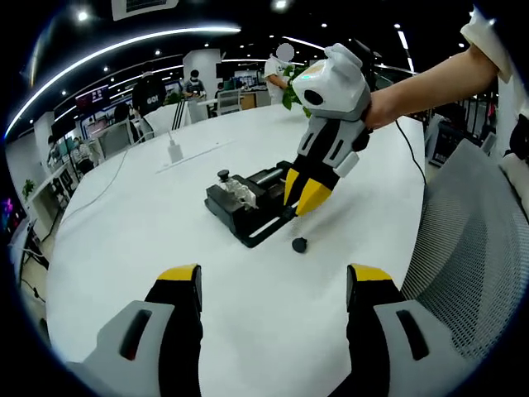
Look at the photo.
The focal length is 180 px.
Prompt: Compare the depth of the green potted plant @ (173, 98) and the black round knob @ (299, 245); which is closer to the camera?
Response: the black round knob

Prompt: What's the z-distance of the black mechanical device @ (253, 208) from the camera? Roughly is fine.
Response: 9 inches

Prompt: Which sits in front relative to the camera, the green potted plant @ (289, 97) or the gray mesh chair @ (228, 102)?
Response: the green potted plant

